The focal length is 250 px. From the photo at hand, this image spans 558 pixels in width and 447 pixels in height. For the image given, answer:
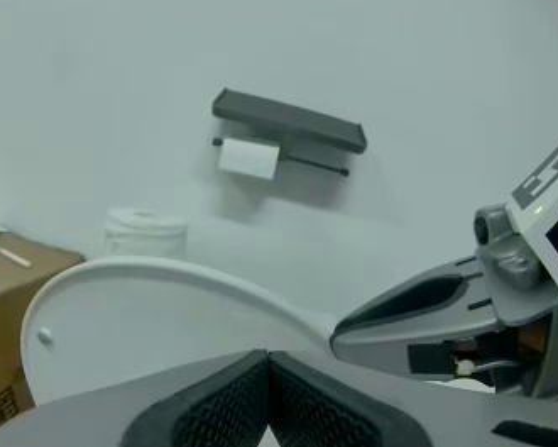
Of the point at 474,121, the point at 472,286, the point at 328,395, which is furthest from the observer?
the point at 474,121

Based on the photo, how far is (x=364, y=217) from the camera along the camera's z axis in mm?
554

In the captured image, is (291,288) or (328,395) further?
(291,288)

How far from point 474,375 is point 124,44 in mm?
744

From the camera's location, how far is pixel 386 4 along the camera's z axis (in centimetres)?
45.6

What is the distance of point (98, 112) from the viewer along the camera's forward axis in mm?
469

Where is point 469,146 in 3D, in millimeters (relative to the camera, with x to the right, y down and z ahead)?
(466, -187, 538)

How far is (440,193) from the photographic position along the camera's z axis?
0.557 m

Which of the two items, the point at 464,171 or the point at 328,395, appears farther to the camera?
the point at 464,171

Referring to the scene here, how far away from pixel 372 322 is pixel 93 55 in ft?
2.404

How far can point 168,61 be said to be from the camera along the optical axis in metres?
0.460

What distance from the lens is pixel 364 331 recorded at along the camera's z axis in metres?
0.149

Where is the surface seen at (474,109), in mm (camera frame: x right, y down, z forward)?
(482, -279, 518)

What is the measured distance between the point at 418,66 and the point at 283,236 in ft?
1.611

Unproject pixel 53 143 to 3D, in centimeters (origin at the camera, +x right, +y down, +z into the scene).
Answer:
(-53.8, -19.7, 46.8)

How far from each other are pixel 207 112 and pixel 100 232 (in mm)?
366

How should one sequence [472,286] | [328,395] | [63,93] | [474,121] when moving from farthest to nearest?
[474,121] > [63,93] > [472,286] > [328,395]

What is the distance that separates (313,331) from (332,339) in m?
0.015

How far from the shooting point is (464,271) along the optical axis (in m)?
0.151

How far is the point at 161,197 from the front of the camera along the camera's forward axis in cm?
51.3

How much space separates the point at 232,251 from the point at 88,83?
1.701 ft

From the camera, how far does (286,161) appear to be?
20.62 inches

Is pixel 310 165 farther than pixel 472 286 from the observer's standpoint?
Yes
